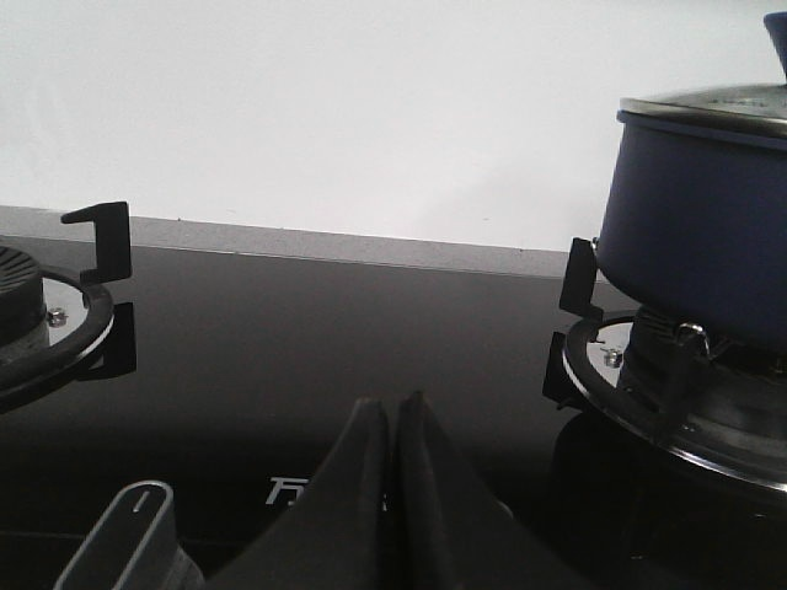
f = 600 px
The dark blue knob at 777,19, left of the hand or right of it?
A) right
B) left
A)
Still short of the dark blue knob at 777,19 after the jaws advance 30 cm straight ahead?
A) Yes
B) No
B)
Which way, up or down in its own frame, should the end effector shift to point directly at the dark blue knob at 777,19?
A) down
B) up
B)
